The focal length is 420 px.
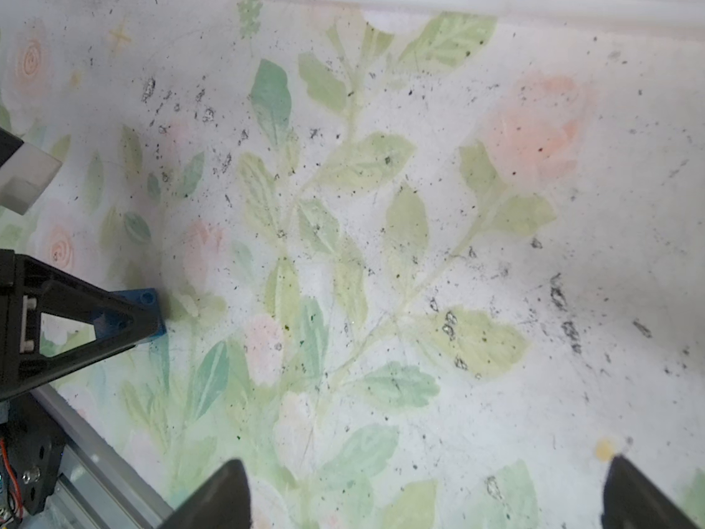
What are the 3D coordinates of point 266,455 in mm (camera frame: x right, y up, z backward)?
(-46, -103, -264)

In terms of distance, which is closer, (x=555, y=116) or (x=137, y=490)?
(x=555, y=116)

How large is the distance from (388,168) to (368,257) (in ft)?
0.15

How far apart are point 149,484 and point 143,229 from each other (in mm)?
166

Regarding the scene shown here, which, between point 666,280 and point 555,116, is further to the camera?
point 555,116

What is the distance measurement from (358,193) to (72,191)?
0.28 m

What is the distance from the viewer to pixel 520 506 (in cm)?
17.7

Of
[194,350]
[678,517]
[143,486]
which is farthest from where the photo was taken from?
[143,486]

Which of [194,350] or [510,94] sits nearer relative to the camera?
[510,94]

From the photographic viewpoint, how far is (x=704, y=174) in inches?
5.28

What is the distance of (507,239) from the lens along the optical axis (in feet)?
0.58

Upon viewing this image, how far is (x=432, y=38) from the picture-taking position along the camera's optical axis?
19.9 centimetres

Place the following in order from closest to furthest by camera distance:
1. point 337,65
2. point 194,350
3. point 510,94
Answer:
point 510,94 → point 337,65 → point 194,350

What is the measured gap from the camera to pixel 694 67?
13.5 centimetres

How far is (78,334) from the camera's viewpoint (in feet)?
1.26

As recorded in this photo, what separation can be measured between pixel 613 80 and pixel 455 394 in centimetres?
14.6

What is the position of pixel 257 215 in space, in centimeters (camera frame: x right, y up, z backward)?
(-5.5, 2.8, -26.8)

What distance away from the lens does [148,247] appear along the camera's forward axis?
330 mm

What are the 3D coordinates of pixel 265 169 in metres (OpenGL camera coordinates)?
(-0.049, 0.054, -0.263)

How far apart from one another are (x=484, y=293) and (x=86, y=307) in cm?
23.3

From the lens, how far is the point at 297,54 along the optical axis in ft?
0.82

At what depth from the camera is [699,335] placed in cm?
13.6

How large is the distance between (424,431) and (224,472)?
0.13m
